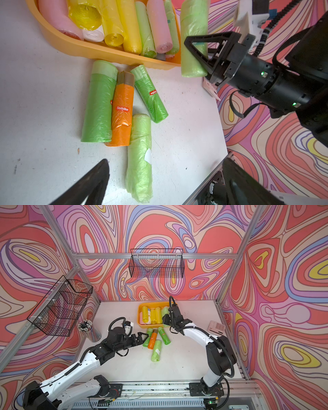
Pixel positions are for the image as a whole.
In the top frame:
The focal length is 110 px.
distance camera the storage box @ <84, 48>
Reply in plain English.
Answer:
18.2 centimeters from the camera.
distance camera point <172, 76>
Reply in plain English.
Answer:
43.5 centimeters from the camera.
distance camera point <273, 83>
Reply in plain English.
Answer:
18.0 centimeters from the camera.
distance camera point <50, 166>
Reply in plain English.
Answer:
17.5 centimeters from the camera.
distance camera point <285, 125>
Reply in plain English.
Answer:
51.0 centimeters from the camera.
distance camera point <295, 54>
Reply in plain English.
Answer:
16.7 centimeters from the camera.
Which is closest to the camera between point <170, 156> and point <209, 113>? Reply in plain English.
Answer:
Point <170, 156> is in front.
